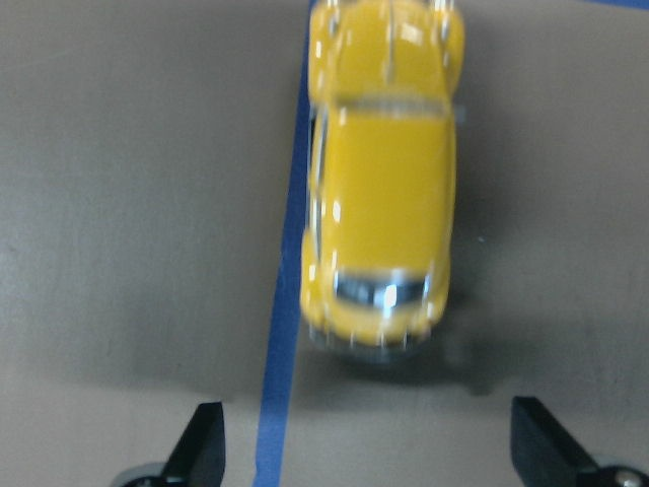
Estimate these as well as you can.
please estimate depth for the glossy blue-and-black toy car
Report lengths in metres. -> glossy blue-and-black toy car not found
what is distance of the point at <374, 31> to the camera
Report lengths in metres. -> 0.133 metres
